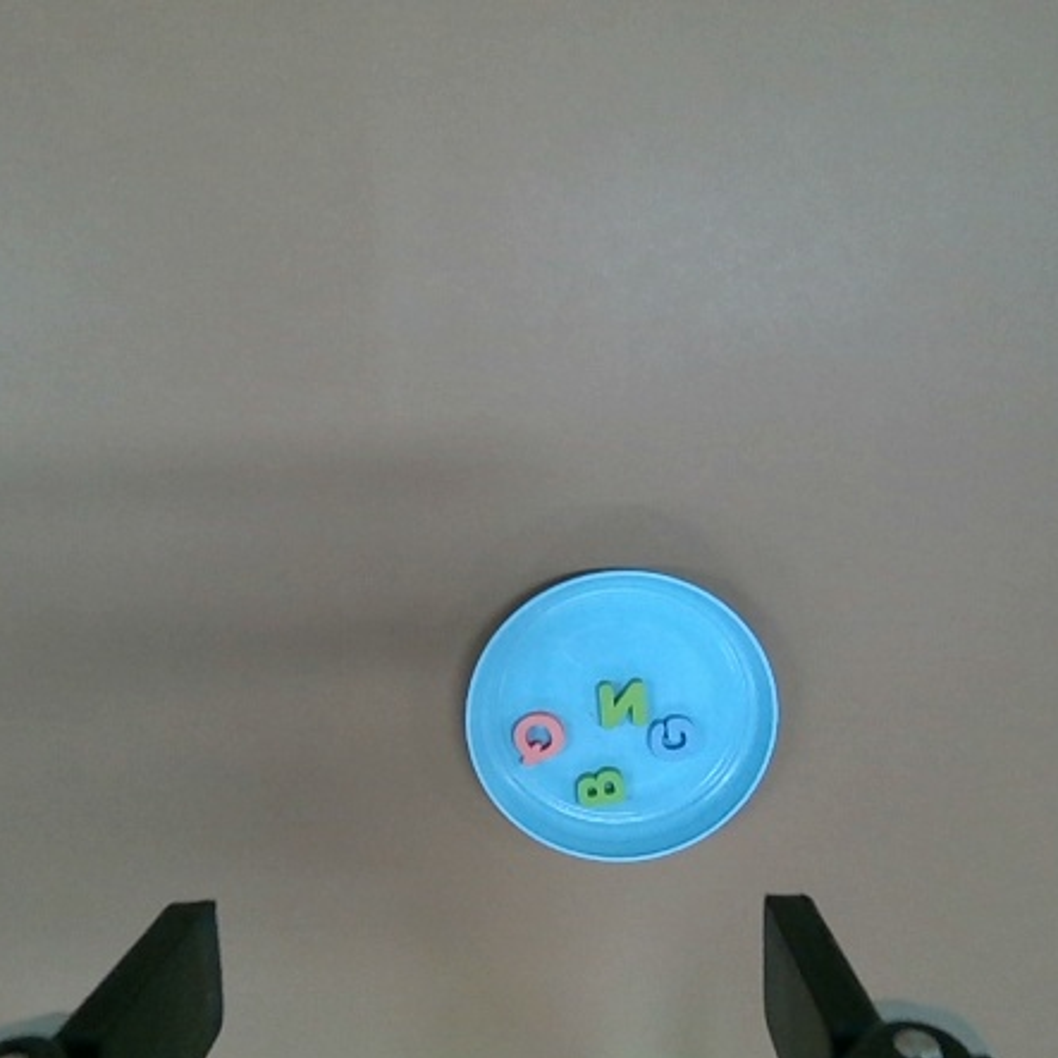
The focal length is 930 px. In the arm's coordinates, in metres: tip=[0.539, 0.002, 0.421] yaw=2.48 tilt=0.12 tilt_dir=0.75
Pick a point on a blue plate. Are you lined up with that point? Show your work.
Blue plate: pixel (624, 705)
Spot straight below the gripper: (540, 515)
Gap right in the image ≈ 0.052 m
Gap up in the image ≈ -0.124 m
Image right, in the arm's axes = (cos(yaw), sin(yaw)) = (cos(2.48), sin(2.48)) = (-0.789, 0.614)
Image up, in the arm's axes = (-sin(yaw), cos(yaw)) = (-0.614, -0.789)
Move = gap right · image right + gap up · image up = 0.052 · (-0.789, 0.614) + (-0.124) · (-0.614, -0.789) = (0.035, 0.130) m
Goal = tip + move = (0.539, 0.002) + (0.035, 0.130) = (0.574, 0.132) m
Distance to move = √(0.035² + 0.130²) = 0.135 m
Lined up (within 0.02 m)? 0.135 ≥ 0.02, so no
